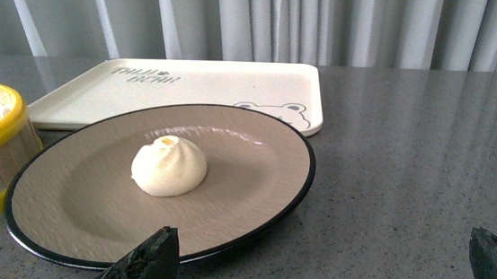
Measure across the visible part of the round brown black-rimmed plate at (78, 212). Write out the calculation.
True span ≈ 21.2 cm
Opposite edges: (6, 197), (314, 173)
Apparent span = √((314 − 6)² + (197 − 173)²) = 309 px
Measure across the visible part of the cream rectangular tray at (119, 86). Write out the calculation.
True span ≈ 38.7 cm
Opposite edges: (51, 93), (320, 100)
Apparent span = √((320 − 51)² + (100 − 93)²) = 269 px
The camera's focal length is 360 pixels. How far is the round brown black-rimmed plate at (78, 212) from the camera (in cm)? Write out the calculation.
Depth = focal length × true span ÷ apparent span = 360 × 21.2 ÷ 309 = 24.7 cm
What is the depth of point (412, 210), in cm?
31.7
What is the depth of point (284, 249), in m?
0.273
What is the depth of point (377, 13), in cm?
65.4
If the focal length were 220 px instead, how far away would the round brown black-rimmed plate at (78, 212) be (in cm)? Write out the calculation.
Depth = focal length × true span ÷ apparent span = 220 × 21.2 ÷ 309 = 15.1 cm
